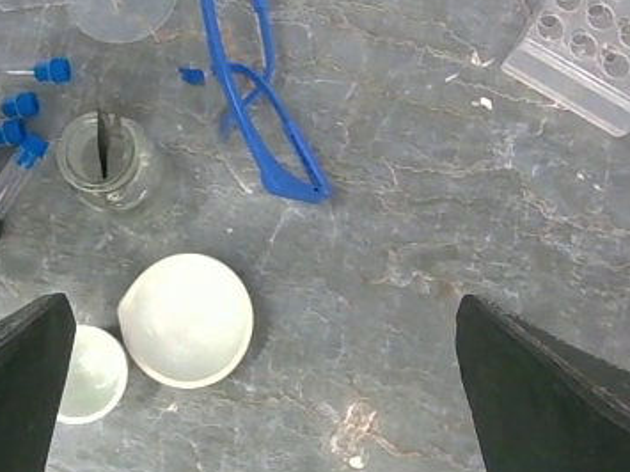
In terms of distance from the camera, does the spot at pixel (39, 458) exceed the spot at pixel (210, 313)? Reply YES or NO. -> NO
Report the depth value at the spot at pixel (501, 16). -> 15.3 inches
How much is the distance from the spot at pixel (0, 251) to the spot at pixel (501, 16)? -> 11.9 inches
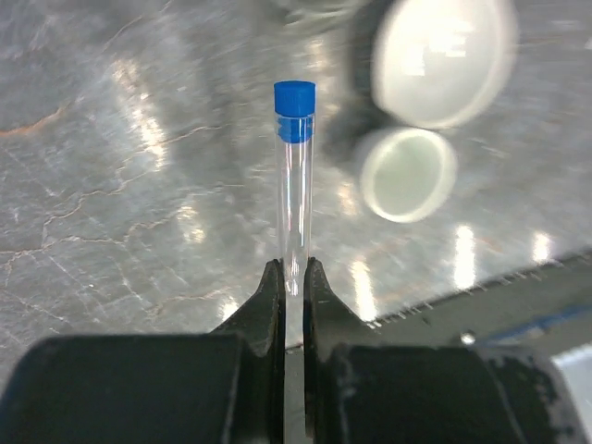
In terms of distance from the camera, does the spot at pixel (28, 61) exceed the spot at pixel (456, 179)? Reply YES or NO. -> NO
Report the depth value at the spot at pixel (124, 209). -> 7.3 inches
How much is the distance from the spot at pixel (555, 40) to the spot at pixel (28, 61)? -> 10.2 inches
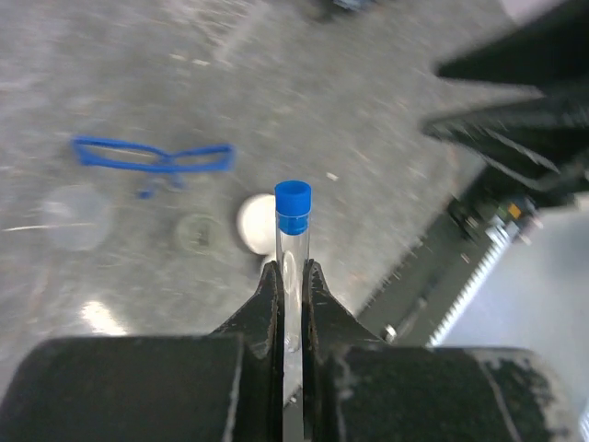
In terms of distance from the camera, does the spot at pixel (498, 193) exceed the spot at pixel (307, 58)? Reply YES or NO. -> YES
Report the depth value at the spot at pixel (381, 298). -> 18.8 inches
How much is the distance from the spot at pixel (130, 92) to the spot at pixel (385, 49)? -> 13.5 inches
